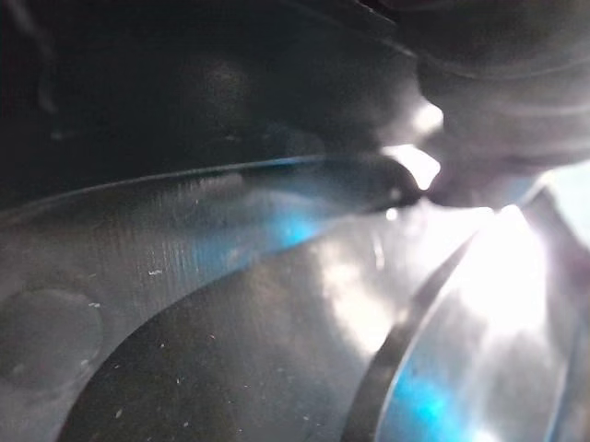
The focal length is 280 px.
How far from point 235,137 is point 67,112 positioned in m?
0.053

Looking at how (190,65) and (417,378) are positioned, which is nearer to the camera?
(190,65)

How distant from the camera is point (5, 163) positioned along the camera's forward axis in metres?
0.077

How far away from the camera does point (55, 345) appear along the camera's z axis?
0.098 meters

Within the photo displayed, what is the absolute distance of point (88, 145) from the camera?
0.093 m

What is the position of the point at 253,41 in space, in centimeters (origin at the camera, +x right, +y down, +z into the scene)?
(-1.2, -4.5, 6.7)

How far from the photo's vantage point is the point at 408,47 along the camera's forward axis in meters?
0.062

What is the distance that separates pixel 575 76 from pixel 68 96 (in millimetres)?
124

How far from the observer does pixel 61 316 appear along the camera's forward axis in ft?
0.330

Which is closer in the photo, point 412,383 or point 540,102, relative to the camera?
point 540,102

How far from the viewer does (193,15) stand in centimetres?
5.5

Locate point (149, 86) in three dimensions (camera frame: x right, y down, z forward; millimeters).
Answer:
(-47, -44, 85)

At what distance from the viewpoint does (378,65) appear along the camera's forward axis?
8.1 cm

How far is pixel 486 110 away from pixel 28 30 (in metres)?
0.117

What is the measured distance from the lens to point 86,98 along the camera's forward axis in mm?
82

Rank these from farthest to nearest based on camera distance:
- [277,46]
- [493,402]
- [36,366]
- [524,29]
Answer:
[493,402], [36,366], [277,46], [524,29]

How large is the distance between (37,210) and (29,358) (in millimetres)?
51

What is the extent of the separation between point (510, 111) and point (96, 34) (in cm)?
10.6

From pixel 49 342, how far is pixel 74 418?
28mm

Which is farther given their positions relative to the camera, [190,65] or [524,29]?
[190,65]

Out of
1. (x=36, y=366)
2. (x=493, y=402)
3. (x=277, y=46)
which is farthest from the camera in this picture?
(x=493, y=402)

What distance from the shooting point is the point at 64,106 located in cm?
8.2

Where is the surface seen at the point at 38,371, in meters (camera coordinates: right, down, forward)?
(-0.090, 0.048, 0.093)
